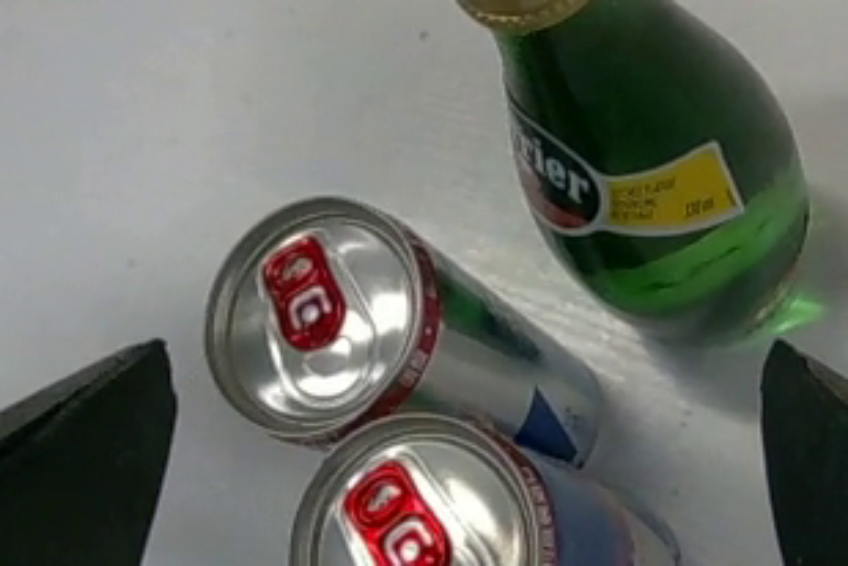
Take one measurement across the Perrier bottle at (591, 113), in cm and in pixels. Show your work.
True span ≈ 4.9 cm
Opposite edges: (519, 174), (701, 23)
Apparent span = √((701 − 519)² + (174 − 23)²) = 236 px
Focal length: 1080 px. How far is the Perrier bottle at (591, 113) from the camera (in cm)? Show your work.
Distance from the camera = focal length × true span / apparent span = 1080 × 4.9 / 236 = 22.4 cm
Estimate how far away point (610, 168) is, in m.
0.214
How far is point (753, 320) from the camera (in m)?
0.297
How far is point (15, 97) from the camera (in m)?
0.466
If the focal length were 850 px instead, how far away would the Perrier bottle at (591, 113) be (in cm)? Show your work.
Distance from the camera = focal length × true span / apparent span = 850 × 4.9 / 236 = 17.6 cm
